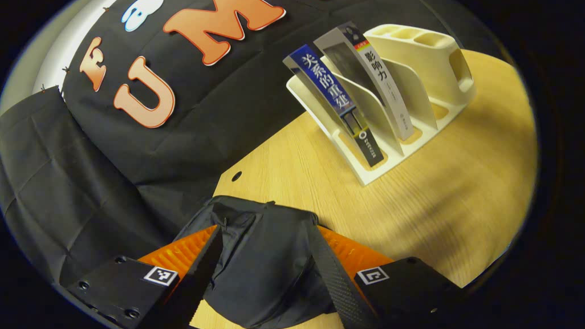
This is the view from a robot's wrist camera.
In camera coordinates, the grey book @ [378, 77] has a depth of 23.4 cm.
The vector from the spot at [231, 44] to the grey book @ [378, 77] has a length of 51.4 cm.
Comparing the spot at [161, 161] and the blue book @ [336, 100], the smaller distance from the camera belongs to the blue book @ [336, 100].
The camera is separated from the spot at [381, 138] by 34.3 cm.
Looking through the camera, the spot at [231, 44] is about 47.0 cm away.
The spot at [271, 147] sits 70.4 cm from the camera.
